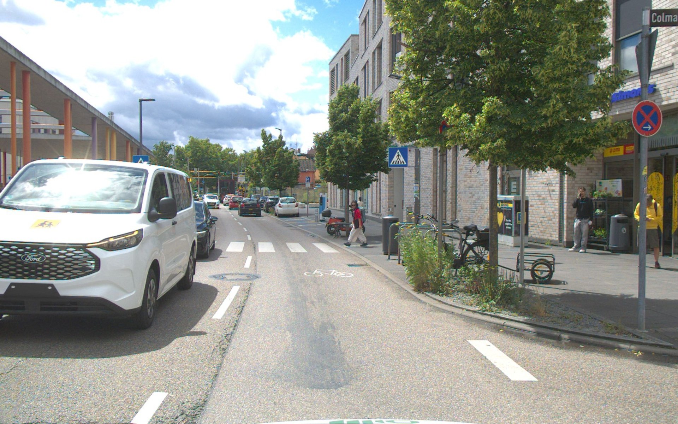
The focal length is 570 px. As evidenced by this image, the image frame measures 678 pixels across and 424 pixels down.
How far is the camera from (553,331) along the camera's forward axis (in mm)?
6928

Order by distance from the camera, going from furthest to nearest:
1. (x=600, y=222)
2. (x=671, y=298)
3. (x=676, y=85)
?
(x=600, y=222), (x=676, y=85), (x=671, y=298)

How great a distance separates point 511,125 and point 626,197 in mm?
12170

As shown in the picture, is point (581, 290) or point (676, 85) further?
point (676, 85)

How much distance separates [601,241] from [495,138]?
11565mm

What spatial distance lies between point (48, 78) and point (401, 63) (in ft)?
66.4

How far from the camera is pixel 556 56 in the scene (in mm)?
7082

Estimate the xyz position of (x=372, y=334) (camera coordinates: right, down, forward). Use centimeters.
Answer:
(33, 141, 673)

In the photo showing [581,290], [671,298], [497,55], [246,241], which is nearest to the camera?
[497,55]

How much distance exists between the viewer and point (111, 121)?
1467 inches

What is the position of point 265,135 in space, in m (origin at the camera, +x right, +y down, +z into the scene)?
(-6.94, -6.07, 49.73)

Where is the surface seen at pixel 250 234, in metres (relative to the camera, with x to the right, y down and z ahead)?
(-4.17, 1.09, 25.38)

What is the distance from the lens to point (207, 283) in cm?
1056

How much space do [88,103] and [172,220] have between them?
2663cm

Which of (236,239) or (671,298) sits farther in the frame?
(236,239)

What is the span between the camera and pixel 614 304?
8.38 meters

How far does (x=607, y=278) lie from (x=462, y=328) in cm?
496

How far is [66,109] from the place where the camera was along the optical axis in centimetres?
3059

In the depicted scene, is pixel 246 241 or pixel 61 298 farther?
pixel 246 241

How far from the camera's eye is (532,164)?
31.2ft

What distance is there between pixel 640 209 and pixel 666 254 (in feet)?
8.37

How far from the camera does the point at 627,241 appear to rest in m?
15.8

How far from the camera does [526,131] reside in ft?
25.7
